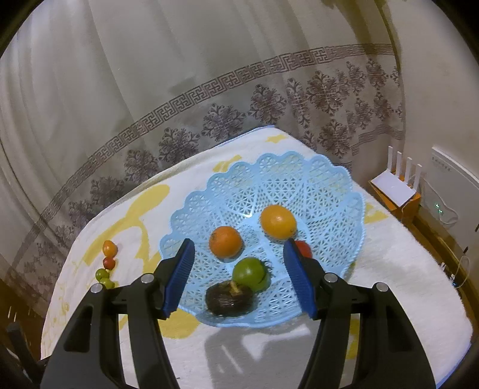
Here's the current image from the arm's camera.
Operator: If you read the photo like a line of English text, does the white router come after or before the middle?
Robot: After
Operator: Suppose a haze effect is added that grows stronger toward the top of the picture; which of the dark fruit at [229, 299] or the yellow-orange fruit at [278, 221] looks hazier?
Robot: The yellow-orange fruit
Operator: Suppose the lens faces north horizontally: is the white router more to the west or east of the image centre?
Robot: East
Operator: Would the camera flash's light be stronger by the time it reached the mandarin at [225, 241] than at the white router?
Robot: Yes
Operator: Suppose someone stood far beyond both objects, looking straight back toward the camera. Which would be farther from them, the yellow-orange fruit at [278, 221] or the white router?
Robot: The yellow-orange fruit
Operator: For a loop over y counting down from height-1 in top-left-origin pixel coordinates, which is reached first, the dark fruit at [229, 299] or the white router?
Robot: The dark fruit
